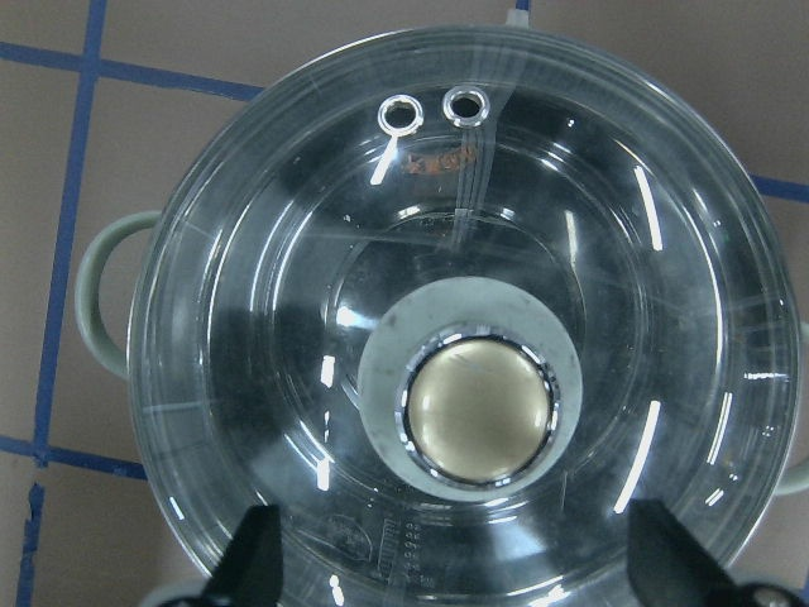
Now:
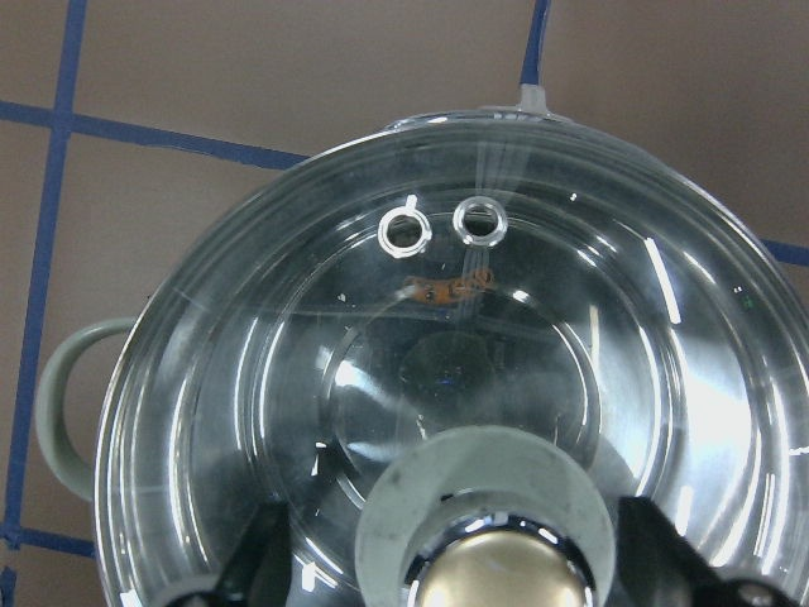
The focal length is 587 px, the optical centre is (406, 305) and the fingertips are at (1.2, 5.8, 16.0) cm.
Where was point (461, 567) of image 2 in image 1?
[446, 370]
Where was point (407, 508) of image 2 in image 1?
[402, 347]
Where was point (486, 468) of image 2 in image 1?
[469, 309]
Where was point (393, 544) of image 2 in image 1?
[390, 379]
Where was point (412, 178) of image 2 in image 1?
[409, 82]
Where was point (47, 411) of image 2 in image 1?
[84, 296]
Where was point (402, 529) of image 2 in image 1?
[398, 365]
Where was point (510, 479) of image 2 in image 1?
[490, 317]
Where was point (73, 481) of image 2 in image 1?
[108, 358]
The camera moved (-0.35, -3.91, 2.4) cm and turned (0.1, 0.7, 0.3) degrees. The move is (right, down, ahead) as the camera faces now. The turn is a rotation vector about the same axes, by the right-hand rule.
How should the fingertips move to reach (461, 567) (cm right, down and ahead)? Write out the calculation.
In image 1: (446, 370)
Lens distortion: small
With the camera's turn undone = (446, 370) rotated by (-0.1, -0.7, -0.3) degrees = (439, 371)
Parallax in y = 371 − 567 = -196 px
Pixels from centre = 371 − 305 = 66 px
Depth = (focal length × move down − pixels from centre × move ahead) ÷ parallax = (587 × (-3.91) − 66 × 2.4) ÷ (-196) = (-2295.17 − 158.4) ÷ (-196) = -2453.57 ÷ (-196) = 12.5 cm
Right of the camera = (x − centre x) × depth ÷ focal length = (461 − 406) × 12.5 ÷ 587 = 1.2 cm
Down from the camera = (y − centre y) × depth ÷ focal length = (567 − 305) × 12.5 ÷ 587 = 5.6 cm
From the fingertips = (right, down, depth) − fingertips = (1.2, 5.6, 12.5) − (1.2, 5.8, 16.0) = (0.0, -0.2, -3.5) cm
Between the fingers? maybe
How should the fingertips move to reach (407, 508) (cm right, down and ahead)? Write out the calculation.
In image 1: (402, 347)
Lens distortion: small
With the camera's turn undone = (402, 347) rotated by (-0.1, -0.7, -0.3) degrees = (395, 348)
Parallax in y = 348 − 508 = -160 px
Pixels from centre = 348 − 305 = 43 px
Depth = (focal length × move down − pixels from centre × move ahead) ÷ parallax = (587 × (-3.91) − 43 × 2.4) ÷ (-160) = (-2295.17 − 103.2) ÷ (-160) = -2398.37 ÷ (-160) = 15.0 cm
Right of the camera = (x − centre x) × depth ÷ focal length = (407 − 406) × 15.0 ÷ 587 = 0.0 cm
Down from the camera = (y − centre y) × depth ÷ focal length = (508 − 305) × 15.0 ÷ 587 = 5.2 cm
From the fingertips = (right, down, depth) − fingertips = (0.0, 5.2, 15.0) − (1.2, 5.8, 16.0) = (-1.2, -0.6, -1.0) cm
Between the fingers? yes
